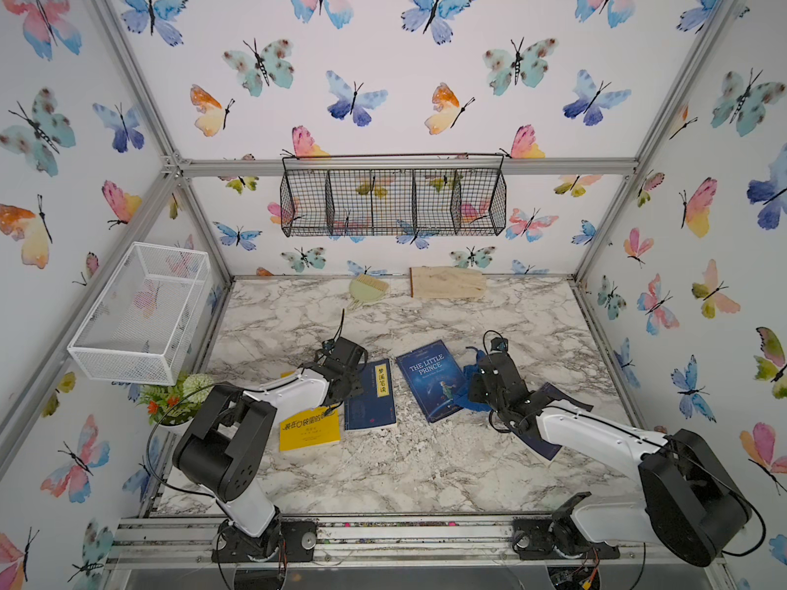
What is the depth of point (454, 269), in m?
1.247
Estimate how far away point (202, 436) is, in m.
0.475
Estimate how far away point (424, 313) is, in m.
1.141
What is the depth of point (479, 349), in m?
0.933
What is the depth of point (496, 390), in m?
0.699
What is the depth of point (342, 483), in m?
0.829
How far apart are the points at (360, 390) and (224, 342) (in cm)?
47.1
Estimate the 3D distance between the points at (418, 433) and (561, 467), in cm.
33.5
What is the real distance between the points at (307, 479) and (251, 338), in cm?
44.7
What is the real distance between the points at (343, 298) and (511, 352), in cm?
53.4
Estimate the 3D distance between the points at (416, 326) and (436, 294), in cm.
14.0
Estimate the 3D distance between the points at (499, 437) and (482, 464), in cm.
8.0
